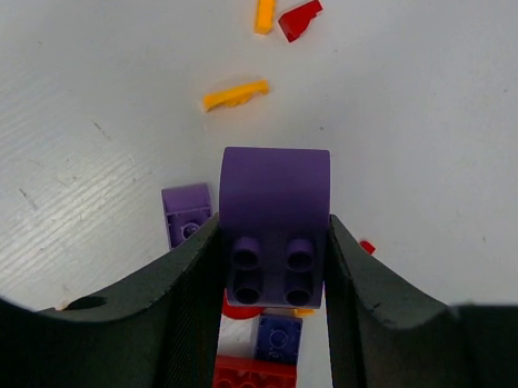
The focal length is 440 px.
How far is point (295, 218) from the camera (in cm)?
12.2
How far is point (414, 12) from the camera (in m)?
0.37
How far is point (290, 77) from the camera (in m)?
0.34
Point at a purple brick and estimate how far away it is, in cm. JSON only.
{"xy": [278, 332], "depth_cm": 31.8}
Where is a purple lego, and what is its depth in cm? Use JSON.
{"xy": [274, 221], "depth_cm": 12.3}
